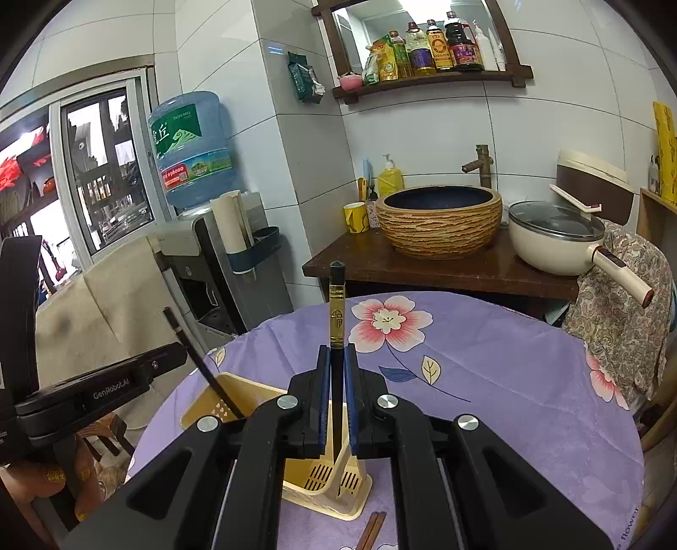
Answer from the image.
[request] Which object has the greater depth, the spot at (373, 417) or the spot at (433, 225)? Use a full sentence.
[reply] Ranking the spot at (373, 417) and the spot at (433, 225) by depth, the farther comes out as the spot at (433, 225).
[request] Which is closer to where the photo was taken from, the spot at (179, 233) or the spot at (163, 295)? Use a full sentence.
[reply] Comparing the spot at (179, 233) and the spot at (163, 295), the smaller distance from the camera belongs to the spot at (179, 233).
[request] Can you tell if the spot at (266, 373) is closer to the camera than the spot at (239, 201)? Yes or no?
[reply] yes
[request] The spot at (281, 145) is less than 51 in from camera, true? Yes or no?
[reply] yes
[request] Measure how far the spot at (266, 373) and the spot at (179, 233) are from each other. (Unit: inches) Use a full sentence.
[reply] distance from the spot at (266, 373) to the spot at (179, 233) is roughly 21.5 in
